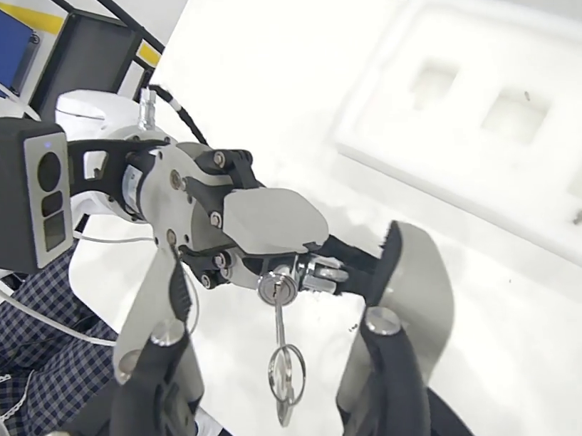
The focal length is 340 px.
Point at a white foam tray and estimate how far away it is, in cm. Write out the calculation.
Position in the image: (563, 132)
Opposite edges: (479, 215), (569, 21)
Size in the image = sqrt((569 - 479)**2 + (215 - 21)**2) = 214 px
Physical size ~ 21.1 cm
Distance = focal length * physical size / size in the image = 340 * 21.1 / 214 = 33.5 cm
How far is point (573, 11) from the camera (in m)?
0.85
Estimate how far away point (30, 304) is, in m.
0.70
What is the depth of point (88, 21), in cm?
101.4
